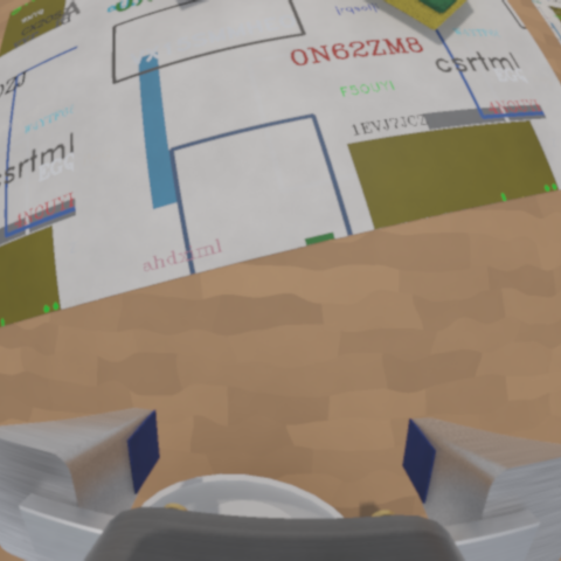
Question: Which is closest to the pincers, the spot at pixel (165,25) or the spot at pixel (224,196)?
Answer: the spot at pixel (224,196)

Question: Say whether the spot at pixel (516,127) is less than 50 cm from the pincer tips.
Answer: yes

